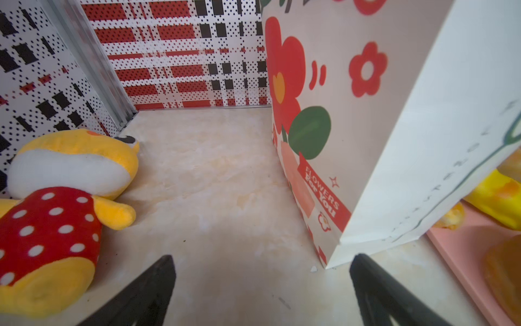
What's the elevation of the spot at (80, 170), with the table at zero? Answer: 6.5 cm
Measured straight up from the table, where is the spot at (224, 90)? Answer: 1.6 cm
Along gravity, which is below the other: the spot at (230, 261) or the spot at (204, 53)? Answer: the spot at (230, 261)
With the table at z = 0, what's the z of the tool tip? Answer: 9.4 cm
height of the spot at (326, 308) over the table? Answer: 0.0 cm
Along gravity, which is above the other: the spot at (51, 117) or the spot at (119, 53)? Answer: the spot at (119, 53)
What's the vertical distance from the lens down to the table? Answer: 19.5 cm
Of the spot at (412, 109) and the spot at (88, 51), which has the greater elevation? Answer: the spot at (412, 109)
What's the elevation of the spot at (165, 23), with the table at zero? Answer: 14.4 cm
